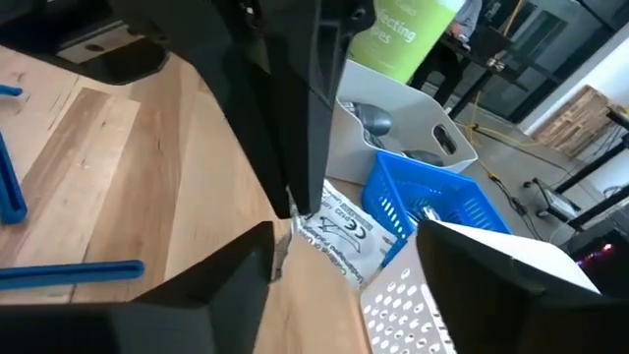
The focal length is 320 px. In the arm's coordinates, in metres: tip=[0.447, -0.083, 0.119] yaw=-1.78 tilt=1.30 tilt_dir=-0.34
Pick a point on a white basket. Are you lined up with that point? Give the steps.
White basket: at (366, 88)
Where the gripper would land, going straight down: (351, 230)
Gap right in the image ~ 0.078 m
Gap up in the image ~ 0.328 m
Image right, in the arm's axes = (cos(yaw), sin(yaw)) = (cos(-1.78), sin(-1.78)) = (-0.208, -0.978)
Image up, in the arm's axes = (-sin(yaw), cos(yaw)) = (0.978, -0.208)
Move = gap right * image right + gap up * image up = 0.078 * (-0.208, -0.978) + 0.328 * (0.978, -0.208) = (0.305, -0.145) m
Goal = tip + move = (0.447, -0.083) + (0.305, -0.145) = (0.752, -0.228) m
Distance to move = sqrt(0.305**2 + (-0.145)**2) = 0.338 m
Lined up (within 0.02 m)? 0.338 >= 0.02, so no
